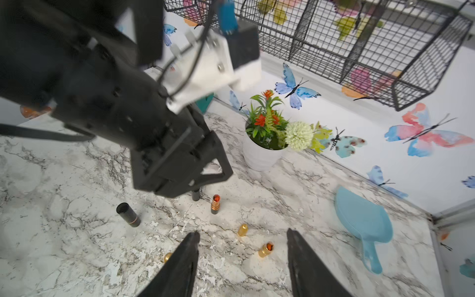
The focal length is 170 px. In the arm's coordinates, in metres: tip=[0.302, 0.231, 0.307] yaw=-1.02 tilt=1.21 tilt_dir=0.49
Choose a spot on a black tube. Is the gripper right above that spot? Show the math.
Black tube: at (124, 210)
Spot straight below the gripper: (212, 289)
Gap right in the image ≈ -0.169 m
Gap up in the image ≈ 0.092 m
Image right, in the arm's axes = (cos(yaw), sin(yaw)) = (cos(-1.02), sin(-1.02)) = (0.523, -0.852)
Image up, in the arm's axes = (-sin(yaw), cos(yaw)) = (0.852, 0.523)
Move = gap right × image right + gap up × image up = -0.169 × (0.523, -0.852) + 0.092 × (0.852, 0.523) = (-0.010, 0.192) m
New position = tip + move = (0.302, 0.231) + (-0.010, 0.192) = (0.292, 0.423) m
Distance to move = √((-0.010)² + 0.192²) = 0.192 m
Lined up (within 0.02 m)? 0.192 ≥ 0.02, so no
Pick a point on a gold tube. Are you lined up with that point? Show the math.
Gold tube: at (268, 248)
Spot straight below the gripper: (212, 289)
Gap right in the image ≈ 0.098 m
Gap up in the image ≈ 0.058 m
Image right, in the arm's axes = (cos(yaw), sin(yaw)) = (cos(-1.02), sin(-1.02)) = (0.523, -0.852)
Image up, in the arm's axes = (-sin(yaw), cos(yaw)) = (0.852, 0.523)
Move = gap right × image right + gap up × image up = 0.098 × (0.523, -0.852) + 0.058 × (0.852, 0.523) = (0.101, -0.053) m
New position = tip + move = (0.302, 0.231) + (0.101, -0.053) = (0.403, 0.178) m
Distance to move = √(0.101² + (-0.053)²) = 0.114 m
Lined up (within 0.02 m)? 0.114 ≥ 0.02, so no
